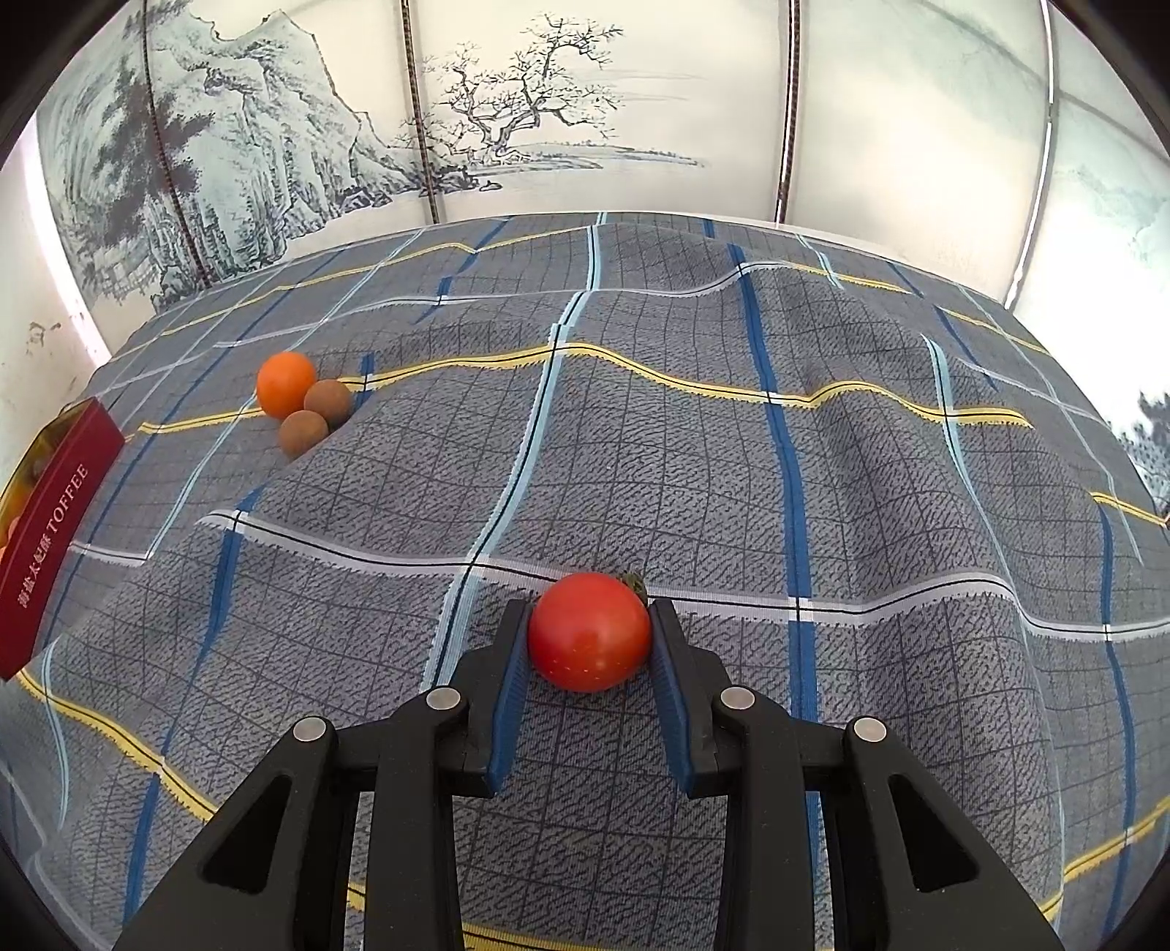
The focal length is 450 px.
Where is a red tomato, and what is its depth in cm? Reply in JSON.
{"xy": [589, 630], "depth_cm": 10.2}
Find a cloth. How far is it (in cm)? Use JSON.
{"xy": [731, 454], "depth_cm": 17.2}
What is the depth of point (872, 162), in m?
0.39
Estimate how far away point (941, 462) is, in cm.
13.8
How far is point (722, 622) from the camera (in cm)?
12.8
